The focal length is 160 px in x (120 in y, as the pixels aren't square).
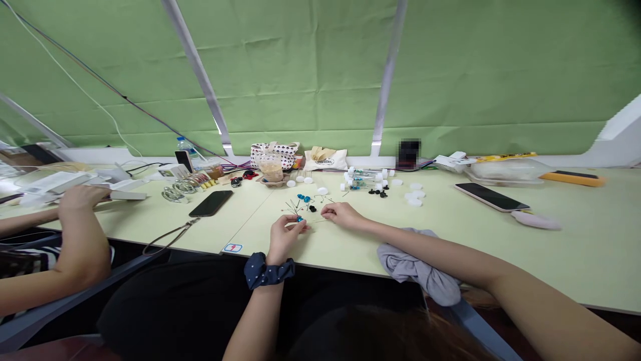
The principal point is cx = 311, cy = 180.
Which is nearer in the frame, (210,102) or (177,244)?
(177,244)

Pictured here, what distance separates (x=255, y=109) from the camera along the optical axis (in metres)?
0.690

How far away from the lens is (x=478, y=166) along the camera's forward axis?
55.7 cm

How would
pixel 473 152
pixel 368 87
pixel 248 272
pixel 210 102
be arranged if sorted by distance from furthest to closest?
1. pixel 210 102
2. pixel 473 152
3. pixel 368 87
4. pixel 248 272

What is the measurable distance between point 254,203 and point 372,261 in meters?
0.403

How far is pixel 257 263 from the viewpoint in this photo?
0.935 ft

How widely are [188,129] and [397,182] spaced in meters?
1.040

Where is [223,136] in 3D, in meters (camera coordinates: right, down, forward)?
(-0.488, -0.326, 0.881)

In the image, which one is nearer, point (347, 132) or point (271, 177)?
point (271, 177)

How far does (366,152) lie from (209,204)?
0.684 meters

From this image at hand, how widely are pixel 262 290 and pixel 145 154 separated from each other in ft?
4.150

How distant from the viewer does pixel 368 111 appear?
0.622m

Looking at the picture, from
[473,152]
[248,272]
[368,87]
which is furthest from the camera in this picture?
[473,152]

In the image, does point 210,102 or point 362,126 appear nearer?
point 362,126

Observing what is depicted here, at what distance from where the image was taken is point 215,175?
2.382 ft

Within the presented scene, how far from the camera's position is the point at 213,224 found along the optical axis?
1.508 ft

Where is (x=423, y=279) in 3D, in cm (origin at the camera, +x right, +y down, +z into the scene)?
(18.8, 21.9, 26.9)

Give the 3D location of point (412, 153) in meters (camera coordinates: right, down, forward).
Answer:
(0.435, -0.159, 0.684)

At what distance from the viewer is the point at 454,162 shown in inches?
22.43

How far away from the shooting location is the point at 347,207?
0.375 meters

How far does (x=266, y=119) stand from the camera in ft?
2.327

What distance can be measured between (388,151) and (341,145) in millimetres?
209

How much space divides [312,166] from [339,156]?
0.134 metres
